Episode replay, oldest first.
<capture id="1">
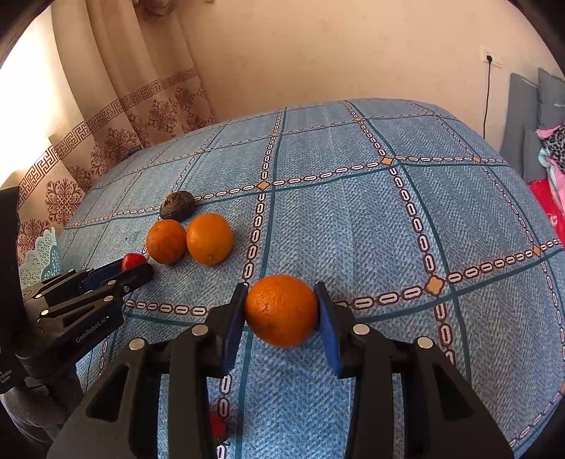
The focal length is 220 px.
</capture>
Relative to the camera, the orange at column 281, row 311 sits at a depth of 94 millimeters.
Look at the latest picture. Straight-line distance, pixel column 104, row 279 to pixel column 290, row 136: 283 millimeters.
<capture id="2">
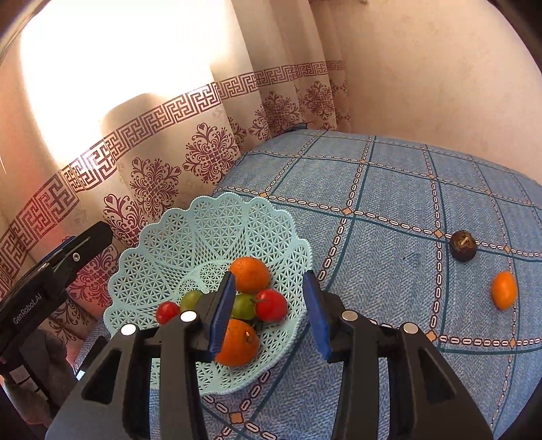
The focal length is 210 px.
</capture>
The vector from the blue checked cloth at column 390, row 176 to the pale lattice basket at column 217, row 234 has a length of 270 millimeters.
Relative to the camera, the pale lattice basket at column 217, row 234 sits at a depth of 252 millimeters.
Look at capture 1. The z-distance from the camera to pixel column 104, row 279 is 147 millimeters.
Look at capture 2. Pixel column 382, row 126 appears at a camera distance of 865 millimeters.
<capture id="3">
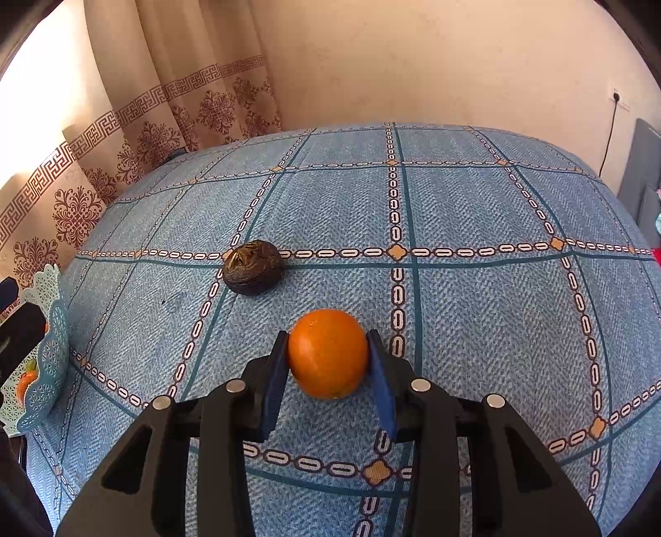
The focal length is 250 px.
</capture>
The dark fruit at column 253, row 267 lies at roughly 151 millimeters from the camera.
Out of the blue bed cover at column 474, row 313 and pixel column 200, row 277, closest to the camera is the blue bed cover at column 474, row 313.
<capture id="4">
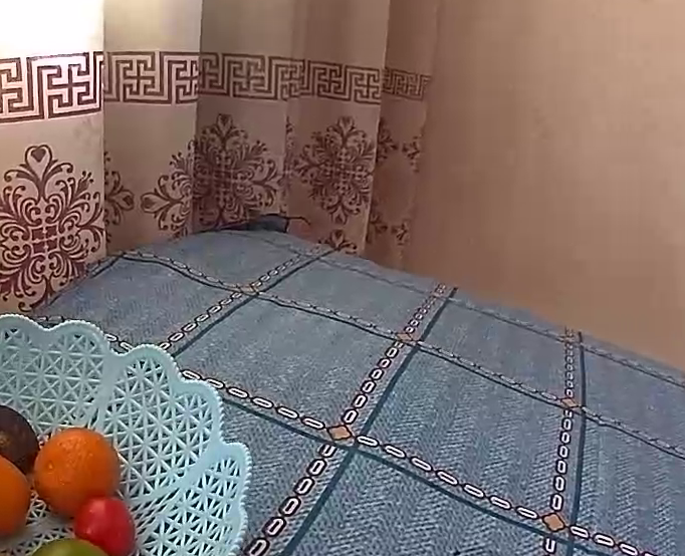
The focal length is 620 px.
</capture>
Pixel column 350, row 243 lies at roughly 875 millimeters from the camera.
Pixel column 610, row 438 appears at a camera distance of 379 millimeters.
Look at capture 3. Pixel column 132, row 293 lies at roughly 181 millimeters from the camera.
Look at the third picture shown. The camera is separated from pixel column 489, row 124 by 697 millimeters.
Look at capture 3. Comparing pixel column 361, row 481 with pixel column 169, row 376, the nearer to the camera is pixel column 361, row 481.
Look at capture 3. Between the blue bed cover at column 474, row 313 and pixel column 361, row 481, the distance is 104 millimeters.
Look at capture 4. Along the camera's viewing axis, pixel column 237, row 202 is 689 millimeters out.
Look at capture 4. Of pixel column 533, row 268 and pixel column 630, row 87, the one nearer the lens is pixel column 630, row 87.
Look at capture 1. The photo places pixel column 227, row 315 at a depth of 85 millimeters.
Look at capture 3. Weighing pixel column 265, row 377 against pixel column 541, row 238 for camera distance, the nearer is pixel column 265, row 377.
